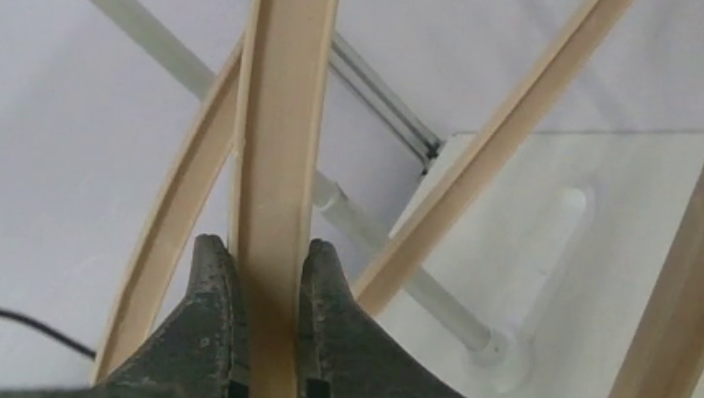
Prompt: depth from camera for the spot at pixel (132, 231)
Use inches.
Response: Around 31.7 inches.

Prompt: Check: the spot at pixel (602, 247) nearer than 40 inches to camera?
Response: Yep.

Prompt: the camera and the spot at pixel (550, 117) more than 40 inches apart?
Response: Nope.

Prompt: What distance separates the spot at pixel (0, 277) from the camera, in inches?
Response: Around 28.8 inches.

Prompt: which is nearer, the spot at pixel (186, 354) or the spot at pixel (64, 102)
Response: The spot at pixel (186, 354).

